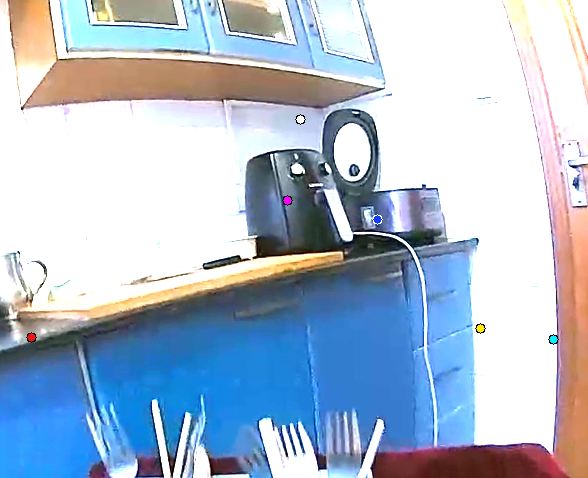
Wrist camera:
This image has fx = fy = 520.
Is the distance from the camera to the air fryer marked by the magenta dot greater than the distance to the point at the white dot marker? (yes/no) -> no
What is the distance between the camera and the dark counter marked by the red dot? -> 0.64 m
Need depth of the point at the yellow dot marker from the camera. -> 1.59 m
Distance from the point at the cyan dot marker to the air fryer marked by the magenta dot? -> 0.88 m
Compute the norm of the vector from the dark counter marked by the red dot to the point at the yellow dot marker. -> 1.37 m
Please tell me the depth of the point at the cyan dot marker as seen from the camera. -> 1.41 m
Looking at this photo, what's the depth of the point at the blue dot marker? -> 1.53 m
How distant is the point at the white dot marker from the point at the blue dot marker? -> 0.52 m
